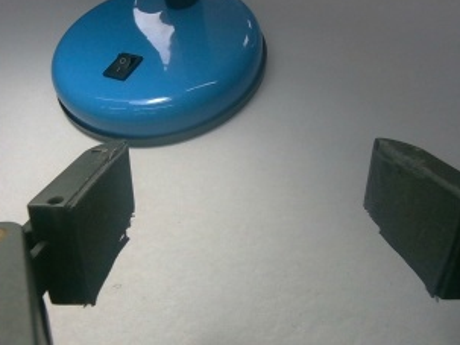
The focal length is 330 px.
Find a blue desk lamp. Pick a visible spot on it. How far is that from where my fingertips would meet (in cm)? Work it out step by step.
Where the fingertips would meet: at (251, 187), depth ≈ 11.2 cm
Blue desk lamp: at (160, 55), depth ≈ 19.6 cm
Forward = object depth - fingertip depth = 19.6 - 11.2 = 8.4 cm
Right of the fingertips ≈ -4.8 cm
Down from the fingertips ≈ -7.3 cm
Straight-line distance = √(forward² + right² + down²) = √(8.4² + (-4.8)² + (-7.3)²) = 12.1 cm
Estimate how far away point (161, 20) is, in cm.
21.6
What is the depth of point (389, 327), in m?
0.127
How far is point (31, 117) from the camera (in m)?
0.211
